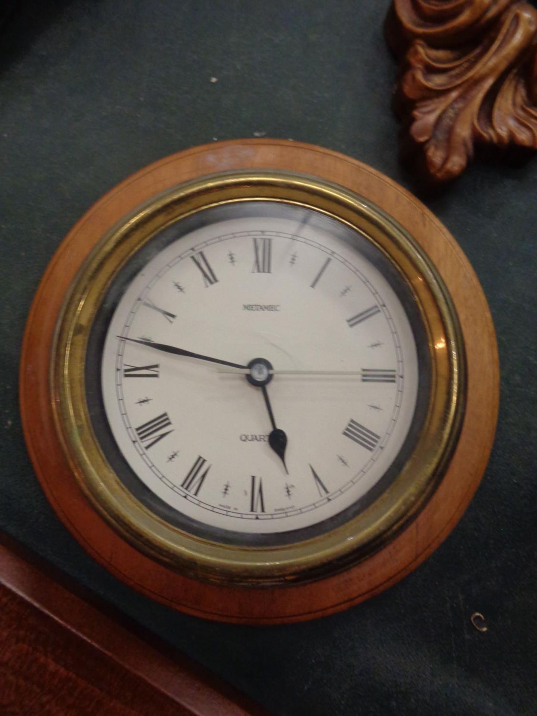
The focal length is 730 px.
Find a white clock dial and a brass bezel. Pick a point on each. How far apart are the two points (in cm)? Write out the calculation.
White clock dial: at (295, 336), depth ≈ 28.3 cm
Brass bezel: at (288, 554), depth ≈ 27.1 cm
Difference across the image ≈ 8.2 cm
Depth difference = 28.3 - 27.1 = 1.2 cm
Total distance = √(difference across the image² + depth difference²) = √(8.2² + 1.2²) = 8.3 cm
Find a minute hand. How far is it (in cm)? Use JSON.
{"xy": [182, 351], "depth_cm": 28.1}
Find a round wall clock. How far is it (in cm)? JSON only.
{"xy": [260, 383], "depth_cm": 28.1}
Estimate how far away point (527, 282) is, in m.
0.299
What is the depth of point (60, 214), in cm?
29.9
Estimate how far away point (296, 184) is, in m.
0.279
